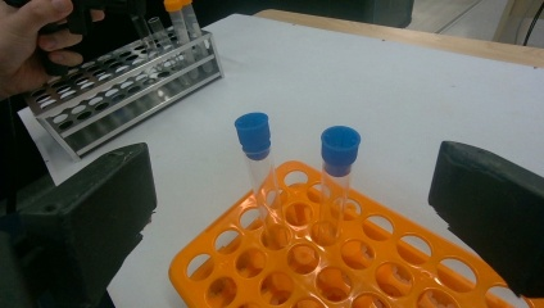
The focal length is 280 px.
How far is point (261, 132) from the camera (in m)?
0.13
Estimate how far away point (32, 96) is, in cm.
34.0
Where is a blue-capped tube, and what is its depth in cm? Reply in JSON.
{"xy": [252, 123], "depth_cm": 13.4}
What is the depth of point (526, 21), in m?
1.19
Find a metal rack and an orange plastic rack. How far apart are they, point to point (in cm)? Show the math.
Metal rack: pixel (125, 85), depth ~ 37.2 cm
Orange plastic rack: pixel (391, 266), depth ~ 15.5 cm
Gap in the image plane ~ 30.5 cm
Depth gap = 37.2 - 15.5 = 21.7 cm
Straight-line distance = sqrt(gap in the image plane**2 + depth gap**2) = sqrt(30.5**2 + 21.7**2) = 37.4 cm
